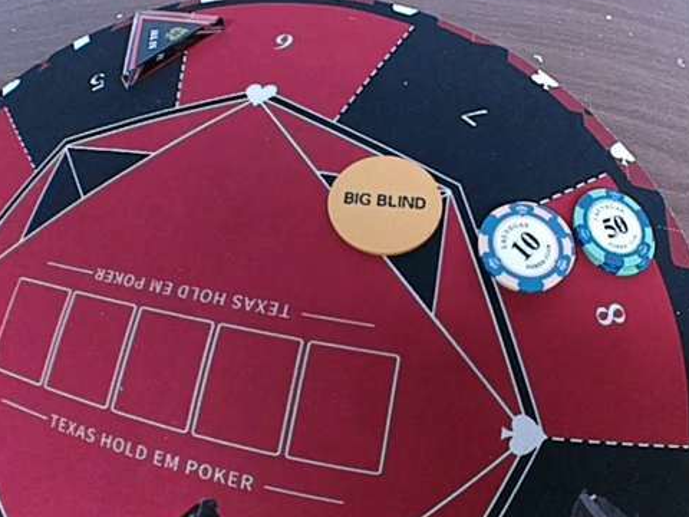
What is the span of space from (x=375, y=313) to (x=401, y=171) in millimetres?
66

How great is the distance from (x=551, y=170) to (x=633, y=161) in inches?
1.96

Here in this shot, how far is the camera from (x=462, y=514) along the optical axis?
0.15 meters

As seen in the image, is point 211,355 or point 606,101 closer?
point 211,355

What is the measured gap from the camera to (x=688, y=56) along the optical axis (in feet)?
0.85

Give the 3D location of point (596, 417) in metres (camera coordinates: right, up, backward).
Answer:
(0.097, -0.062, -0.165)

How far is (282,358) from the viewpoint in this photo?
18.3 cm

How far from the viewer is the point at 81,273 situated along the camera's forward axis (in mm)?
203

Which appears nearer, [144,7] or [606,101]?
[606,101]

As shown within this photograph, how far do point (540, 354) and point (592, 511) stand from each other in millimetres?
105

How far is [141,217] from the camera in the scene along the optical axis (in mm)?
214

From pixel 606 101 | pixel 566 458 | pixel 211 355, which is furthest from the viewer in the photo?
pixel 606 101

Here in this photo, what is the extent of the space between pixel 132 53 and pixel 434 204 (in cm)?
20.0

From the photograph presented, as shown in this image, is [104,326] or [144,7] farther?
[144,7]

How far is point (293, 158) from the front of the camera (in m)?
0.22

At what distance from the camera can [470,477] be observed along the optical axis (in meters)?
0.16

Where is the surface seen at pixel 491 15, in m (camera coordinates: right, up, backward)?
(0.090, 0.155, -0.272)

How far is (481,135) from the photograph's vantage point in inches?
8.84

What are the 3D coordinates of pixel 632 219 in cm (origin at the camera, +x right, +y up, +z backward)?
(13.0, 1.9, -19.4)

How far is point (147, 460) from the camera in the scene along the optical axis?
167 mm

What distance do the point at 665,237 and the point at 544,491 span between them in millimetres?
132

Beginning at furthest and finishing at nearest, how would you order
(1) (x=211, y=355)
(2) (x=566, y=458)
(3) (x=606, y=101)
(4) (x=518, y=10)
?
(4) (x=518, y=10)
(3) (x=606, y=101)
(1) (x=211, y=355)
(2) (x=566, y=458)

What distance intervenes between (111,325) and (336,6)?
0.726 feet
